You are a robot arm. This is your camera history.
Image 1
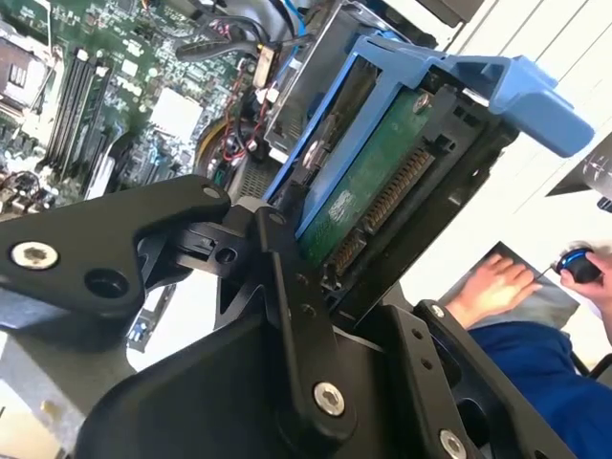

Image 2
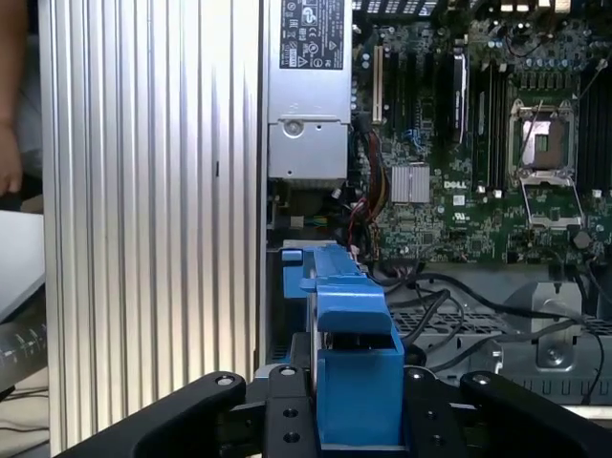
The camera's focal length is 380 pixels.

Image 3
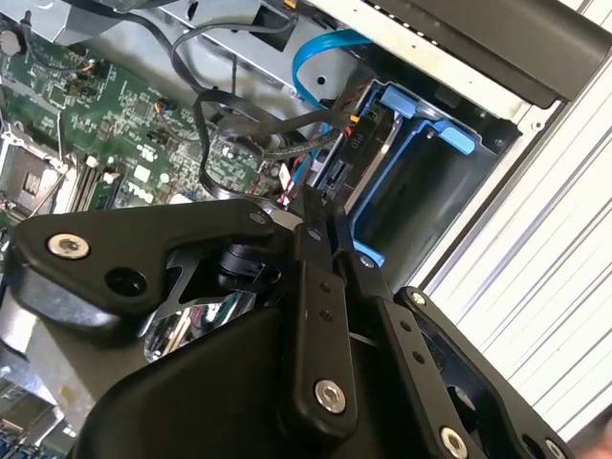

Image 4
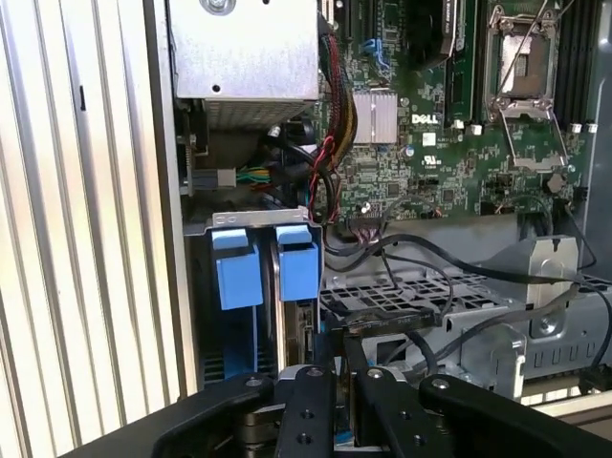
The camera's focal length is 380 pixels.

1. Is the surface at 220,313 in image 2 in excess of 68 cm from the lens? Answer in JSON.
{"result": false}
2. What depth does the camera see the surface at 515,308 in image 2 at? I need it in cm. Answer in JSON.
{"result_cm": 38.6}
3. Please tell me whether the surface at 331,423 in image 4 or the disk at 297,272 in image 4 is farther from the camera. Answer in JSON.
{"result": "disk at 297,272 in image 4"}
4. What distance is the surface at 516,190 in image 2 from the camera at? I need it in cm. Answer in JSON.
{"result_cm": 44.1}
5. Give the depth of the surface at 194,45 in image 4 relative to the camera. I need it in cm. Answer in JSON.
{"result_cm": 15.4}
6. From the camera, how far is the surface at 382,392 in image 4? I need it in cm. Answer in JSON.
{"result_cm": 9.2}
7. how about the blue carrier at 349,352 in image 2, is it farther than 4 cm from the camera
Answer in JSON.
{"result": true}
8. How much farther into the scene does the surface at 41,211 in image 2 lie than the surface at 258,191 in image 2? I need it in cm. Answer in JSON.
{"result_cm": 27.1}
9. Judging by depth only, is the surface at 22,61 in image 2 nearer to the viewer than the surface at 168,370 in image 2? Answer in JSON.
{"result": false}
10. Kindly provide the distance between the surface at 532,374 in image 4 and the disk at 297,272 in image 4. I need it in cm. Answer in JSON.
{"result_cm": 25.3}
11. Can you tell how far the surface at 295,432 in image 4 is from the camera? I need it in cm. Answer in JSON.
{"result_cm": 7.6}
